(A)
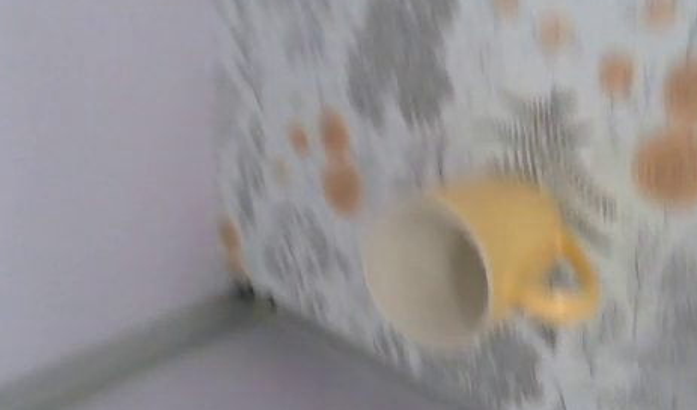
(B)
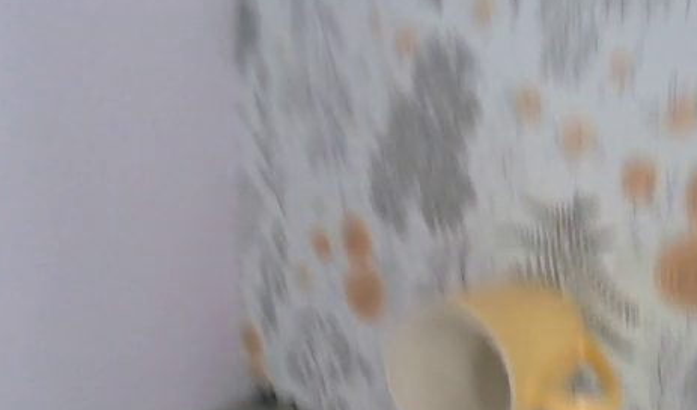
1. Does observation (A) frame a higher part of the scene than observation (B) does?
No
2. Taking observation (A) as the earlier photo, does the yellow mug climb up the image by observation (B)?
No
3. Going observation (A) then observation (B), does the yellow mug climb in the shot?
No
